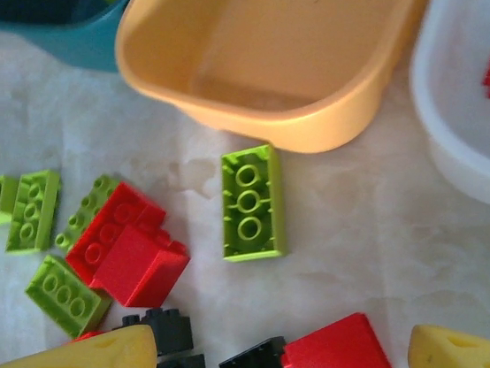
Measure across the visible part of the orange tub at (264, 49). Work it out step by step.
Real span: about 14.6 cm
Edges: (120, 74), (392, 74)
Apparent span = 392 - 120 = 272 px
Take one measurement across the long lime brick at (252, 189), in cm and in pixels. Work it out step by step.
Real span: about 6.5 cm
Edges: (252, 148), (254, 259)
Apparent span = sqrt((254 - 252)^2 + (259 - 148)^2) = 111 px
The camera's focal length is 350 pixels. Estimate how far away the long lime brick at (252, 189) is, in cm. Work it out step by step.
Depth = focal length * real span / apparent span = 350 * 6.5 / 111 = 20.5 cm
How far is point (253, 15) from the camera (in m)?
0.258
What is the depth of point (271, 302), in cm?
20.0
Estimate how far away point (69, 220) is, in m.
0.248
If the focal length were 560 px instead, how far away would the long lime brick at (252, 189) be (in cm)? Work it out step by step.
Depth = focal length * real span / apparent span = 560 * 6.5 / 111 = 32.8 cm
